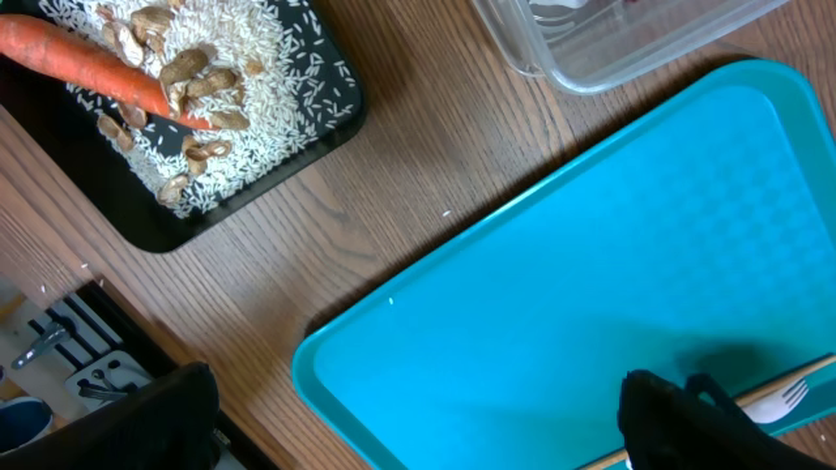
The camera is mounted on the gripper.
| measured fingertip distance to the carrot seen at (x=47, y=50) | 300 mm |
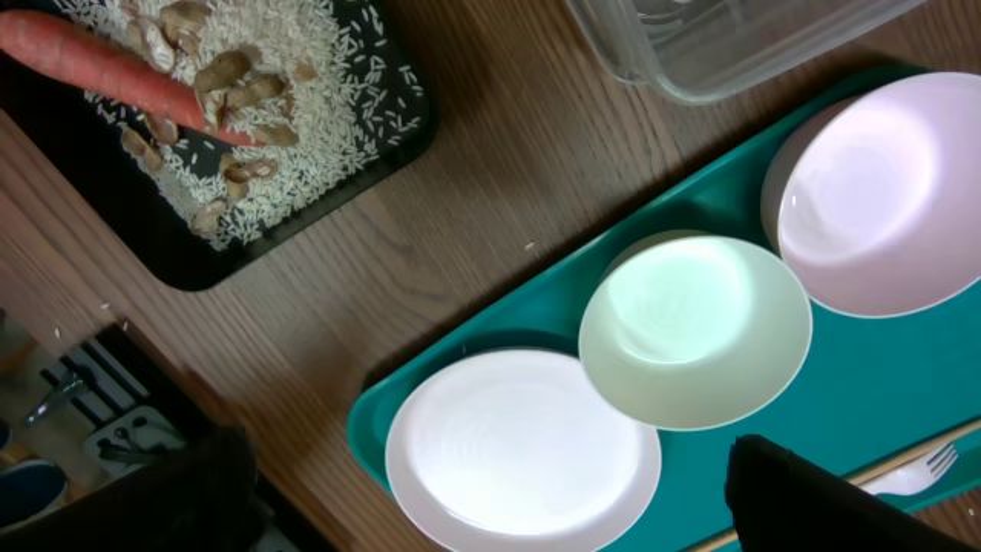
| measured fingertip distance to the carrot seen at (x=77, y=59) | 299 mm |
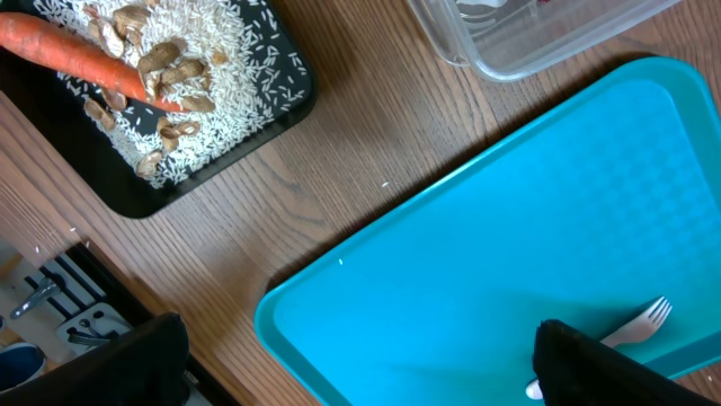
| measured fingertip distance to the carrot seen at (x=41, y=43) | 300 mm |
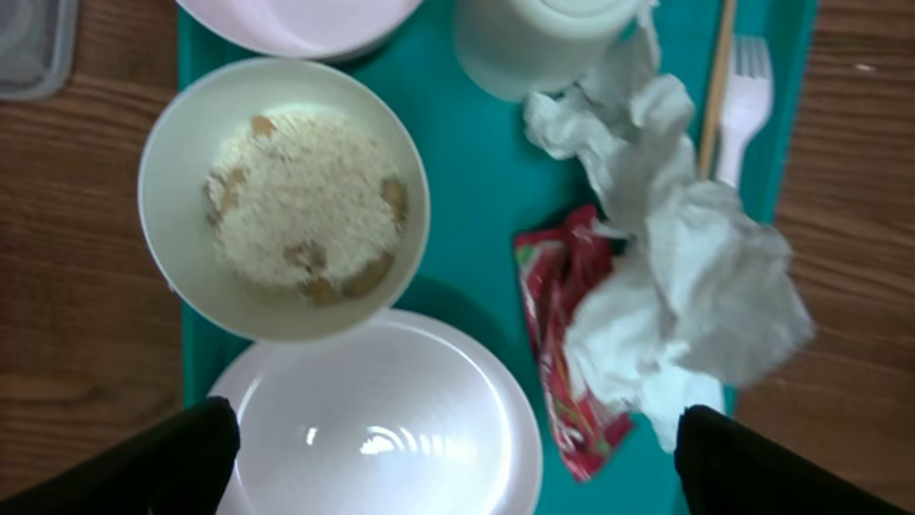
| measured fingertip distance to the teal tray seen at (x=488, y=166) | 171 mm |
